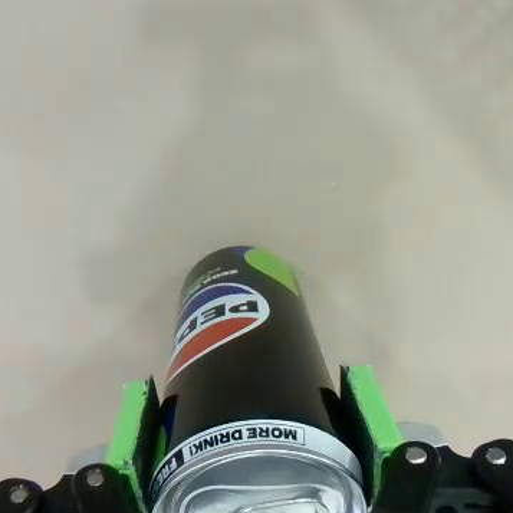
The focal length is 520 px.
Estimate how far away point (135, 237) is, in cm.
24.5
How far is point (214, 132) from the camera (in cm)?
23.6
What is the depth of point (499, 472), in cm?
9.2
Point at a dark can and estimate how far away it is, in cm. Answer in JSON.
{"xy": [255, 490], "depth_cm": 10.5}
